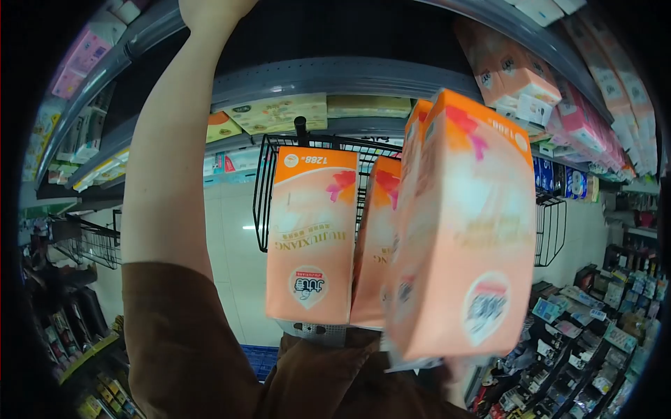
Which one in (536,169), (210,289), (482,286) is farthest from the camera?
(536,169)

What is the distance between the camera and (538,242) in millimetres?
557

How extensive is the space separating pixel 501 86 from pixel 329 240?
1.712 feet

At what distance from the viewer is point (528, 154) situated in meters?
0.209

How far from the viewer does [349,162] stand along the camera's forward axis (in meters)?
0.391

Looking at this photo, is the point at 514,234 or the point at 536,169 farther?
the point at 536,169

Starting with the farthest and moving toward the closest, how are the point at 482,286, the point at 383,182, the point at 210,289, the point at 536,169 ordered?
the point at 536,169
the point at 383,182
the point at 482,286
the point at 210,289

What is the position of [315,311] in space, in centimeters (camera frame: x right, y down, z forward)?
(-5.3, 15.1, 35.1)

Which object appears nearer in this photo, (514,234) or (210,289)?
(210,289)

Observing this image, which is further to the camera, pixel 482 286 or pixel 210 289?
pixel 482 286

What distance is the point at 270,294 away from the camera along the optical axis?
34.8 cm

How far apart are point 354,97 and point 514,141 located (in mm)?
556

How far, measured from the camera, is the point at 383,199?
384 millimetres

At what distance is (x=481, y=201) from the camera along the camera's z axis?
18.7 centimetres

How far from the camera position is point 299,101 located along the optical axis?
19.39 inches

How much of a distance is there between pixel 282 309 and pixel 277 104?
0.495m

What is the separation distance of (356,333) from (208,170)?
125.1 centimetres

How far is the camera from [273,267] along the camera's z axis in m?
0.350

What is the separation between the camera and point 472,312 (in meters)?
0.172

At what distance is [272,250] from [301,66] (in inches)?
15.55

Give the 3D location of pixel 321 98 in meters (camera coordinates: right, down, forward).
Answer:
(-0.066, -0.334, 0.491)

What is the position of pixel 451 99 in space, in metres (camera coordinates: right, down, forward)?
(0.131, -0.157, 0.211)

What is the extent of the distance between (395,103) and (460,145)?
57.4 cm
